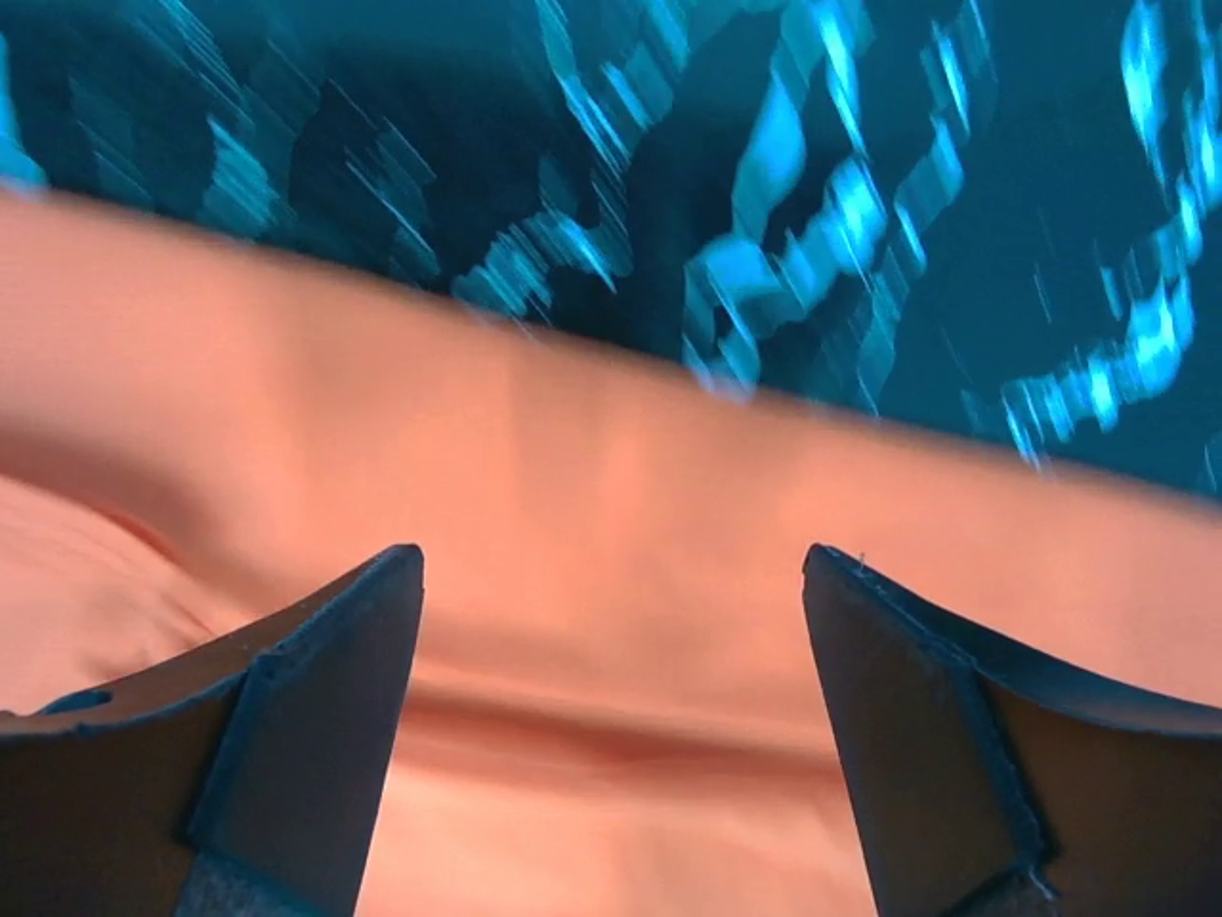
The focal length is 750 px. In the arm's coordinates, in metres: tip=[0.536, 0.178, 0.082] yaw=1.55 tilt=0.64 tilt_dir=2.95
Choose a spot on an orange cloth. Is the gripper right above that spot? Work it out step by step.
Orange cloth: at (617, 753)
Going straight down, the gripper lands at: (583, 479)
Gap right in the picture ≈ 0.009 m
Gap up in the picture ≈ -0.091 m
Picture right, in the arm's axes = (cos(yaw), sin(yaw)) = (cos(1.55), sin(1.55)) = (0.021, 1.000)
Picture up, in the arm's axes = (-sin(yaw), cos(yaw)) = (-1.000, 0.021)
Move = gap right × picture right + gap up × picture up = 0.009 × (0.021, 1.000) + (-0.091) × (-1.000, 0.021) = (0.091, 0.007) m
Target = tip + move = (0.536, 0.178) + (0.091, 0.007) = (0.627, 0.185) m
Length of the move = √(0.091² + 0.007²) = 0.091 m
Lined up (within 0.02 m)? 0.091 ≥ 0.02, so no
